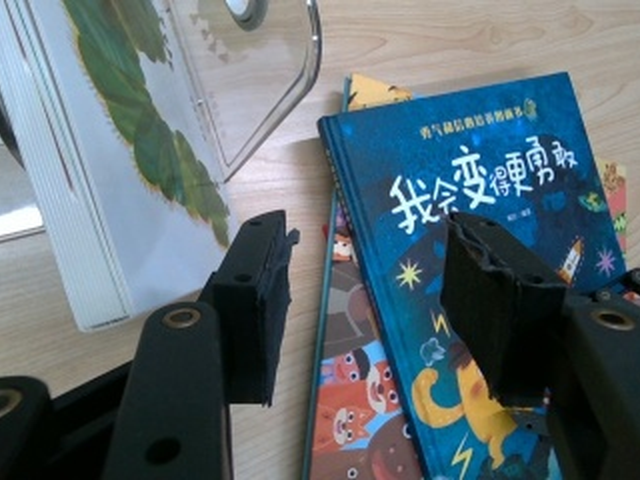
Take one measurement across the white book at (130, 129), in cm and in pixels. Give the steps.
Physical size ≈ 8.0 cm
Edge pixels: (25, 167), (316, 64)
Size in pixels = √((316 − 25)² + (167 − 64)²) = 309 px
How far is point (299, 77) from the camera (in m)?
0.128
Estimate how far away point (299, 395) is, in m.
0.249
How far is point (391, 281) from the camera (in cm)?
24.8
